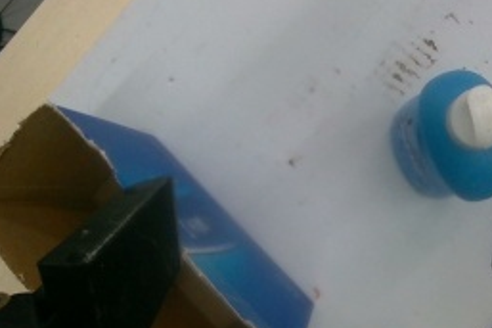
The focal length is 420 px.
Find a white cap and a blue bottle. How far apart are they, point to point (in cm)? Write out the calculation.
White cap: at (477, 119), depth ≈ 21.7 cm
Blue bottle: at (452, 129), depth ≈ 22.9 cm
Gap in the image plane ≈ 0.9 cm
Depth gap = 22.9 − 21.7 = 1.2 cm
Straight-line distance = √(gap in the image plane² + depth gap²) = √(0.9² + 1.2²) = 1.5 cm
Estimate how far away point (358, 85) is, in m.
0.418
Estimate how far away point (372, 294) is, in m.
0.421
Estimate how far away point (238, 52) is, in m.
0.431
